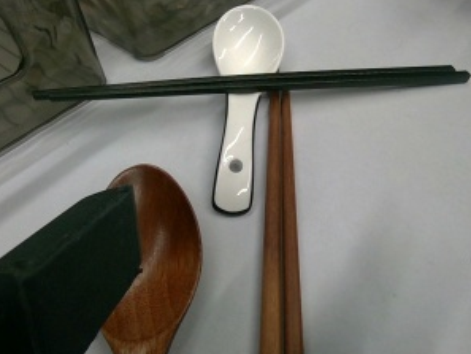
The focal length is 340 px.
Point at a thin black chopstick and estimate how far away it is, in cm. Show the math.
Location: (413, 75)
Edge pixels: (32, 92), (468, 74)
Span in the image = sqrt((468 - 32)**2 + (92 - 74)**2) = 436 px
Physical span ~ 24.7 cm
Distance from the camera = focal length * physical span / span in the image = 340 * 24.7 / 436 = 19.3 cm
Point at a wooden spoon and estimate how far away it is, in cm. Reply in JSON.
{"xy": [141, 326], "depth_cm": 11.2}
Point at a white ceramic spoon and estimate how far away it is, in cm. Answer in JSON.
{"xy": [249, 40], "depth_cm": 20.5}
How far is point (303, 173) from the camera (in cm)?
16.8
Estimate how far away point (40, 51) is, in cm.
15.0
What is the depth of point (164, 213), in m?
0.133
